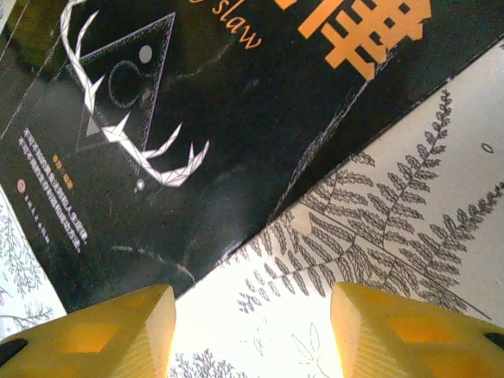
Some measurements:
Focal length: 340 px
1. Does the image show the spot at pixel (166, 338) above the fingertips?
No.
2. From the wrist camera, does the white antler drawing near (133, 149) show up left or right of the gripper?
Confirmed: left.
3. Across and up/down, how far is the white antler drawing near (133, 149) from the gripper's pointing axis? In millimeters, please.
Go 43 mm left and 27 mm up.
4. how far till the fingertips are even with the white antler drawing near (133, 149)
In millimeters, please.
Around 45 mm to go.
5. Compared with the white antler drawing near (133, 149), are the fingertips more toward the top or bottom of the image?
The fingertips are closer to the bottom edge than the white antler drawing near (133, 149).
